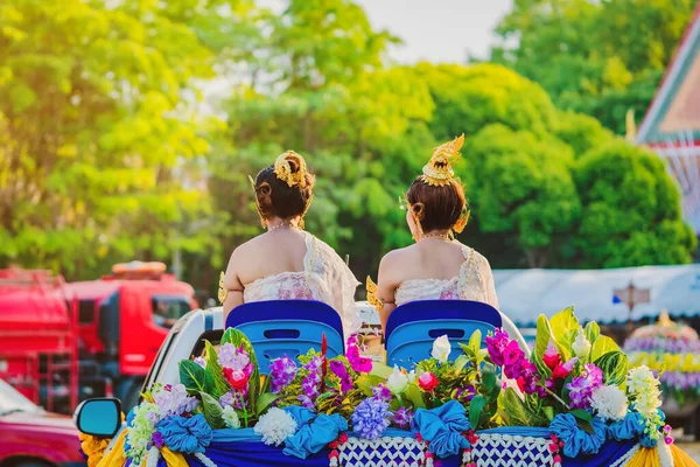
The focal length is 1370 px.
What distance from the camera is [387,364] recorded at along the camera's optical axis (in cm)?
458

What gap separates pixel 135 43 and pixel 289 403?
23550mm

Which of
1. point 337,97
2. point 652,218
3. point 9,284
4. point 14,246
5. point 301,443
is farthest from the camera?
point 652,218

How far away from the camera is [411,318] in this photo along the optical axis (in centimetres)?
447

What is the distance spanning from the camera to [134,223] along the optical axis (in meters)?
31.2

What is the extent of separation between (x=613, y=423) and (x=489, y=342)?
429 mm

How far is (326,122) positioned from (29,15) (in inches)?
385

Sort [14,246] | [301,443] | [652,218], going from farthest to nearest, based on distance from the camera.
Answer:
[652,218] → [14,246] → [301,443]

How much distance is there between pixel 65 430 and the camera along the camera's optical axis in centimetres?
1064

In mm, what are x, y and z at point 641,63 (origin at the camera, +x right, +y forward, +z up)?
(15224, 71438, 8878)

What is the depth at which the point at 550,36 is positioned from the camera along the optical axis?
72.3 meters

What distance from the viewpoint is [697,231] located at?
48250 millimetres

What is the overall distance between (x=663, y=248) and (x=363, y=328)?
37.8 m

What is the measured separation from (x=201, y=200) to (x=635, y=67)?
45.2 meters

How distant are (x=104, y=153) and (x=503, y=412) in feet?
80.8

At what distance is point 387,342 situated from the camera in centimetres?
459

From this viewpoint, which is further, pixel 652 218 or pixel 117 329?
pixel 652 218

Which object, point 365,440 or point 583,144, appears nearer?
point 365,440

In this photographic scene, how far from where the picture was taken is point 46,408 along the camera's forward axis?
23734 millimetres

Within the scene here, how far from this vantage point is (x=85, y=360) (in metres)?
25.8

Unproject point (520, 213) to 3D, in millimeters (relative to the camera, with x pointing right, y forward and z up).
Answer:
(5213, 41656, 623)

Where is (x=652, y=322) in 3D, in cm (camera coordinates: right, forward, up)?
(645, 2911, -190)

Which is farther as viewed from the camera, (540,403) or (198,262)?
(198,262)
